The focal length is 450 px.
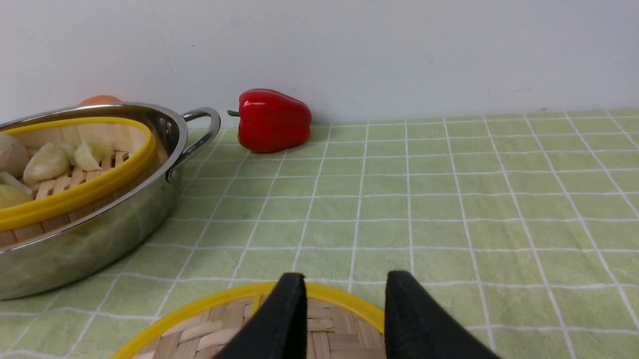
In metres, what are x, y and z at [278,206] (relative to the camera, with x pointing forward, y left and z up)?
(0.444, 0.050, -0.019)

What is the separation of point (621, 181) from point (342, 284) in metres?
0.282

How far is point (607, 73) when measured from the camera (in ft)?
1.718

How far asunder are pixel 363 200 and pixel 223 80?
0.858ft

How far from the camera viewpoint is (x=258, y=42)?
54.1cm

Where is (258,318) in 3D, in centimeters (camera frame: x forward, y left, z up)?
(9.1, 1.4, -2.6)

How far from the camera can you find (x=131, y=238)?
1.264 feet

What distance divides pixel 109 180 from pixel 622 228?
16.40 inches

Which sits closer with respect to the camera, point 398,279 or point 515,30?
point 398,279

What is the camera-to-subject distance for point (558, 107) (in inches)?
21.78

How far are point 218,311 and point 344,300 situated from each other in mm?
91

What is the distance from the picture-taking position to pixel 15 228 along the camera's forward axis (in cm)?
32.6

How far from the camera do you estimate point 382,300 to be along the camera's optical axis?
32.9 centimetres

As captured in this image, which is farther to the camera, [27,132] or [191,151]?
[27,132]

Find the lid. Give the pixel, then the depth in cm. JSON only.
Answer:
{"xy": [224, 323], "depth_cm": 31.6}

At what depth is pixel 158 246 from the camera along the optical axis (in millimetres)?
406

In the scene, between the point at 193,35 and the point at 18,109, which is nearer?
the point at 193,35

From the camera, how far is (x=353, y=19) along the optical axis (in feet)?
1.689
